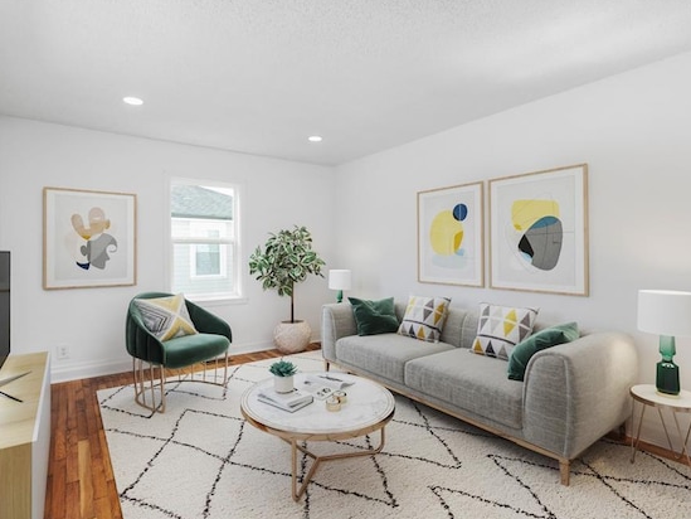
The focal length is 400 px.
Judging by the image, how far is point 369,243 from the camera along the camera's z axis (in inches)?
198

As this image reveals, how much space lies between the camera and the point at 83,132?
385 cm

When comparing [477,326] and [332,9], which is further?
[477,326]

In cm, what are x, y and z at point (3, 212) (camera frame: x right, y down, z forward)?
(-308, -42, 348)

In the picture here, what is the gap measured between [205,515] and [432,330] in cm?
232

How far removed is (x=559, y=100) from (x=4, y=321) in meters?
3.97

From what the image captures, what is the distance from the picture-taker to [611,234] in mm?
2877

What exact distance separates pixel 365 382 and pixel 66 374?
121 inches

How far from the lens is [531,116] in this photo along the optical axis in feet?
10.9

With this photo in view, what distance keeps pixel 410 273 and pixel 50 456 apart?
3.42 m

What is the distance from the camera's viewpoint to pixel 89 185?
3882 mm

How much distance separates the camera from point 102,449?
2.48 m

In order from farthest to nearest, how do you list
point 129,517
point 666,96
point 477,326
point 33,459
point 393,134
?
point 393,134 → point 477,326 → point 666,96 → point 129,517 → point 33,459

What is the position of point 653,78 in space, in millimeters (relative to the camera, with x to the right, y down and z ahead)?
(2003, -1175, 2675)

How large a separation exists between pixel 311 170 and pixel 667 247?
13.0ft

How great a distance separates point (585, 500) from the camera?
207cm

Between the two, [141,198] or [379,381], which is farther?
[141,198]

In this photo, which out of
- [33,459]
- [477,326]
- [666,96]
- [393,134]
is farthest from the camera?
[393,134]

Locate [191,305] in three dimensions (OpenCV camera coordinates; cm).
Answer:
(-151, 45, 385)

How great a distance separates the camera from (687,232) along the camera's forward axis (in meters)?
2.54

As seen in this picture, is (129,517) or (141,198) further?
(141,198)

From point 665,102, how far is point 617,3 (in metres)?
0.96

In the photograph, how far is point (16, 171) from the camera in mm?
3548
